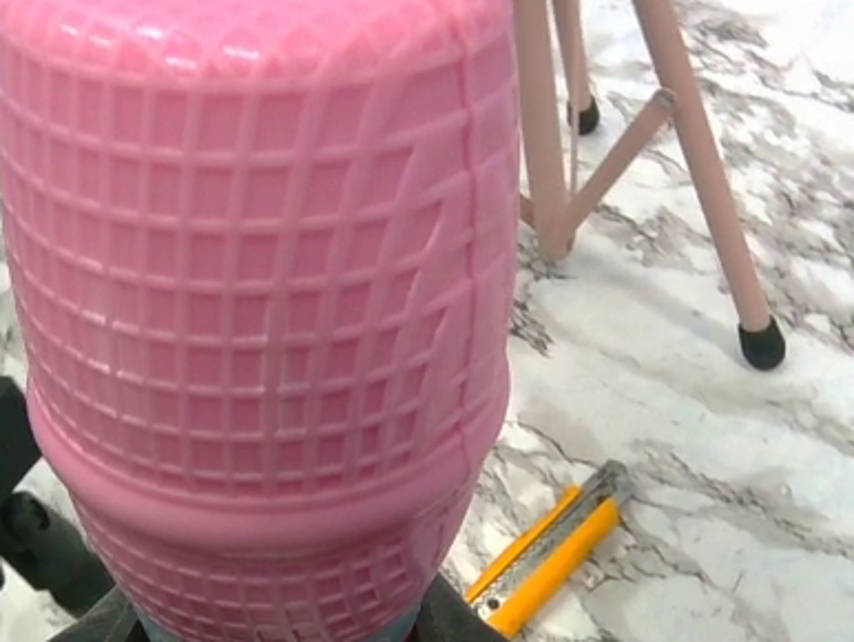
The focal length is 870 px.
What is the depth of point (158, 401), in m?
0.067
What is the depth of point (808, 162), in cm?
50.0
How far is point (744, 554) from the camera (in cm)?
39.2
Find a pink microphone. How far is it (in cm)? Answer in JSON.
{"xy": [253, 125], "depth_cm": 5.5}
